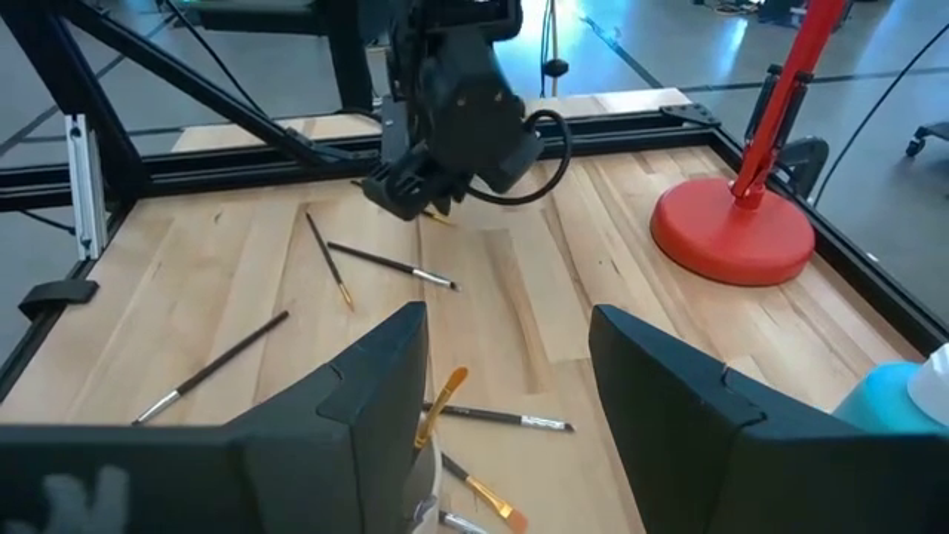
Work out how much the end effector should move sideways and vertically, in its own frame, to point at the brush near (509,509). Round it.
You'd move 1 centimetre to the right and 19 centimetres down.
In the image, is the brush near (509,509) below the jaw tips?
Yes.
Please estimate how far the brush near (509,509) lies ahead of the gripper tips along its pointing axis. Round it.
13 centimetres in the pointing direction.
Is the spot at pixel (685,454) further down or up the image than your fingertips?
The spot at pixel (685,454) is further down in the image.
